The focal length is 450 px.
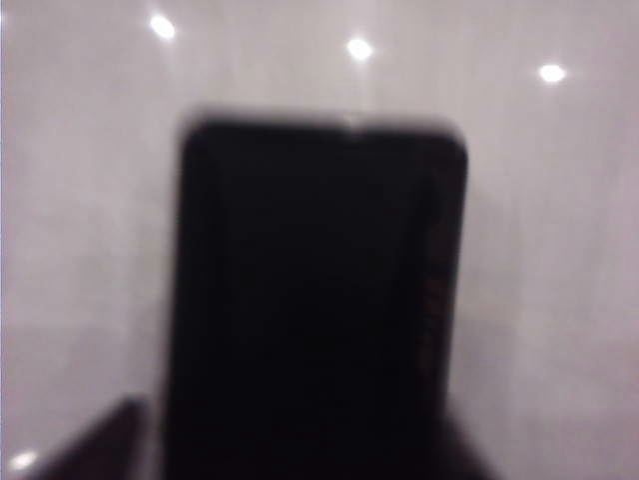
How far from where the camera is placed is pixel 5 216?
0.11 m

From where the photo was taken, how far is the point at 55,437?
11.8 centimetres

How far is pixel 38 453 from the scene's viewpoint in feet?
0.39

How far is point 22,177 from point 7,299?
1.23 inches

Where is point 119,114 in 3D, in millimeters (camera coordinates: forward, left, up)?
(111, 50, 30)

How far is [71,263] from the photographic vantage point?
4.55 inches

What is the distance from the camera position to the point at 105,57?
4.32 inches

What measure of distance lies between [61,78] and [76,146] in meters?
0.02

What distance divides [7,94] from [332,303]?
3.72 inches

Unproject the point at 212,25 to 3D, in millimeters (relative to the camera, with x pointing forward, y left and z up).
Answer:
(113, 28, 52)

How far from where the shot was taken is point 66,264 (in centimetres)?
11.6

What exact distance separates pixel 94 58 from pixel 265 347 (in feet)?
0.26

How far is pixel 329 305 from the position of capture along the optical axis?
101mm

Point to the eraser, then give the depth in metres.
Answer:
(315, 301), 0.101 metres

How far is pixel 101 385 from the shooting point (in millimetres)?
118
